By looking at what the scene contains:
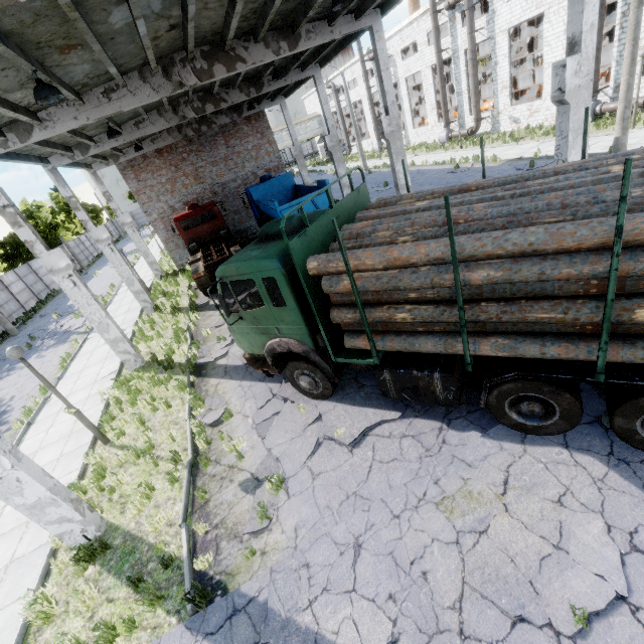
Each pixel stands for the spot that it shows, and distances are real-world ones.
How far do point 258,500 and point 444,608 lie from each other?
3369 millimetres

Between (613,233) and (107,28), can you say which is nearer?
(613,233)

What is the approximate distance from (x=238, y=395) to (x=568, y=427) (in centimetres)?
727

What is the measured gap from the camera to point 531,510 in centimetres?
448

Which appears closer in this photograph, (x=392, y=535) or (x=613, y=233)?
(x=613, y=233)

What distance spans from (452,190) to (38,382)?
18272 millimetres

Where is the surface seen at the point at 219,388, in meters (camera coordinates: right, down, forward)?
(-3.01, 1.97, 9.49)

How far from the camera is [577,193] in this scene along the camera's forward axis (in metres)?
4.09

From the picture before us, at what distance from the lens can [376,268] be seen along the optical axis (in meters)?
4.55

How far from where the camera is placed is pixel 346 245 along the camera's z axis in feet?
17.1

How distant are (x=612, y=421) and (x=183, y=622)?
6.87 m

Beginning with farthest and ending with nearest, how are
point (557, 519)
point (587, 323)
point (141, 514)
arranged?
point (141, 514)
point (557, 519)
point (587, 323)

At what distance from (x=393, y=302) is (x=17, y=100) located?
1026 cm

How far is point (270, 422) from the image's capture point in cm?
763

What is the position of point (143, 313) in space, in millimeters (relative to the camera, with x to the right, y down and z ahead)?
(-10088, -483, 18188)

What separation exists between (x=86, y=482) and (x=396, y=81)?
45.4m

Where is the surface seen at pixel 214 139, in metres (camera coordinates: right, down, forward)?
(-7.38, -12.58, 22.17)

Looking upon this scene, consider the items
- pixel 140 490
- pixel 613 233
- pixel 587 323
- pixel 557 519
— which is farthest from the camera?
pixel 140 490

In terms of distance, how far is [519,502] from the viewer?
15.0 feet

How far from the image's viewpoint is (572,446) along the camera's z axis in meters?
5.04

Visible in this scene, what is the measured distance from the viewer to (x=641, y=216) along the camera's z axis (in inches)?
120

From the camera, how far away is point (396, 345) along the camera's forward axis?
5.23 m

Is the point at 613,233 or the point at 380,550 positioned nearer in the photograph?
the point at 613,233
